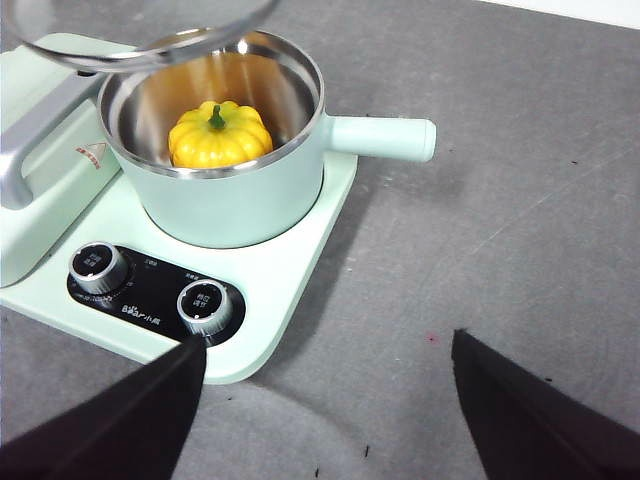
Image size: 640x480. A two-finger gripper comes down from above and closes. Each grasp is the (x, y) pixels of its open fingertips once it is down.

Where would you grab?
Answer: [[166, 310], [251, 308]]

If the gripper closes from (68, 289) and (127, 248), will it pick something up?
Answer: Yes

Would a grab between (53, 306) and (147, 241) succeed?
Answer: No

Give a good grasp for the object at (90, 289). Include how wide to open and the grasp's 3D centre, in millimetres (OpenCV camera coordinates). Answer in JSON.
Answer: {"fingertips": [[75, 241], [136, 303]], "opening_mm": 78, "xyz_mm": [-161, 24, 326]}

